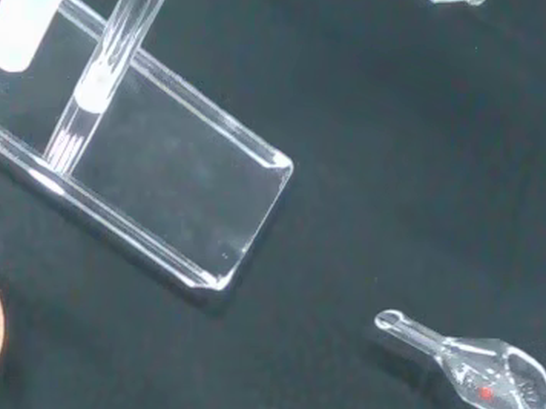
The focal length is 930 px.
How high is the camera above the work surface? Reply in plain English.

It's 34.4cm up.

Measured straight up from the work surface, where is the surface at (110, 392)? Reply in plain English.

It's 0.0cm up.

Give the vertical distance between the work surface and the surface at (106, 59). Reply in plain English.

It's 4.0cm up.

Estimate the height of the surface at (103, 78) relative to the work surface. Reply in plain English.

Its height is 2.8cm.

